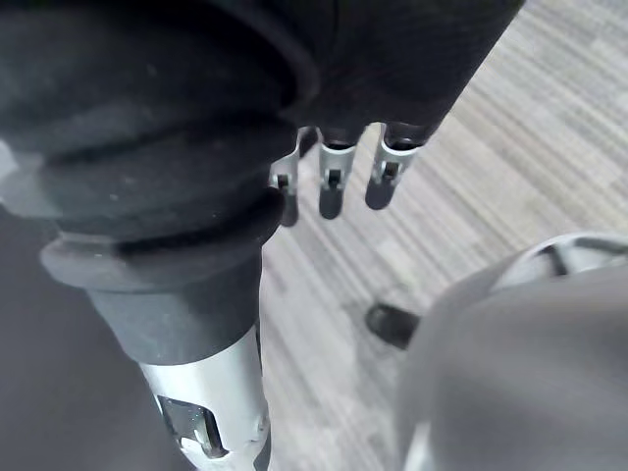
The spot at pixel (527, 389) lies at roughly 152 millimeters from the camera.
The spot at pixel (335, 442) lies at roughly 604 millimeters from the camera.
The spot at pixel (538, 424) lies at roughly 144 millimeters from the camera.
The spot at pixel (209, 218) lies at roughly 56 millimeters from the camera.
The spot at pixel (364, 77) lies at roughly 67 millimeters from the camera.
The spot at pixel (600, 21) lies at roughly 528 millimeters from the camera.
